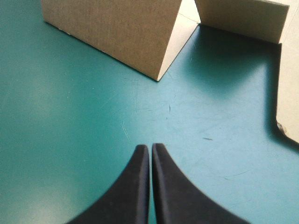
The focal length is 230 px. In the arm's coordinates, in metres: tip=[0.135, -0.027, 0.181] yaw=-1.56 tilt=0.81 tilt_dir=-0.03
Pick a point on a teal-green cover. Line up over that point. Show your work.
Teal-green cover: pixel (70, 117)
Where the gripper would land: (145, 183)
Gap right in the picture ≈ -0.081 m
Gap up in the picture ≈ 0.072 m
Picture right, in the arm's axes = (cos(yaw), sin(yaw)) = (cos(-1.56), sin(-1.56)) = (0.011, -1.000)
Picture up, in the arm's axes = (-sin(yaw), cos(yaw)) = (1.000, 0.011)
Move = gap right × picture right + gap up × picture up = -0.081 × (0.011, -1.000) + 0.072 × (1.000, 0.011) = (0.071, 0.082) m
New position = tip + move = (0.135, -0.027) + (0.071, 0.082) = (0.206, 0.055) m
Length of the move = √(0.071² + 0.082²) = 0.108 m
Already lined up (within 0.02 m)? 0.108 ≥ 0.02, so no
